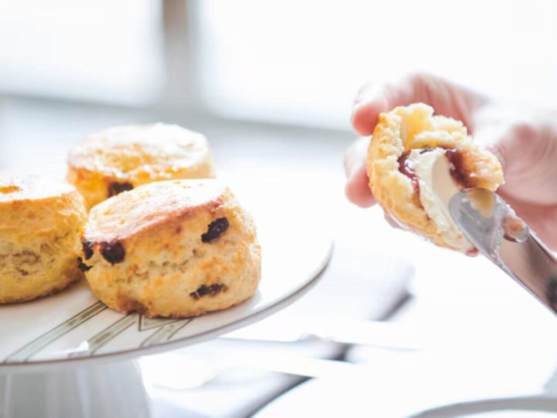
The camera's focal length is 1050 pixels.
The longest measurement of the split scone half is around 57 millimetres.
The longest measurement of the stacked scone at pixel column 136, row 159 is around 59 millimetres.
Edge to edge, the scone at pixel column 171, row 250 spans 60 millimetres.
